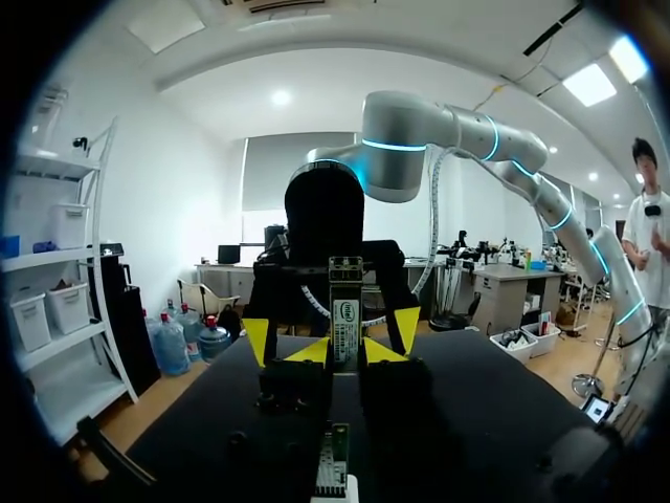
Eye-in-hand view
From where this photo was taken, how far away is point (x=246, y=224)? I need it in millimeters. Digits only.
2894
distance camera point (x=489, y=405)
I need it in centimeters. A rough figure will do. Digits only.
25
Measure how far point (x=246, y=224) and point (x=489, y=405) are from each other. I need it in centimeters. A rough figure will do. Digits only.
320
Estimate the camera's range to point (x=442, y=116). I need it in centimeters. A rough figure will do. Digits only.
26
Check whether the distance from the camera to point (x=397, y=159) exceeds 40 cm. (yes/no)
no
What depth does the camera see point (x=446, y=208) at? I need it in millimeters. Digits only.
2880
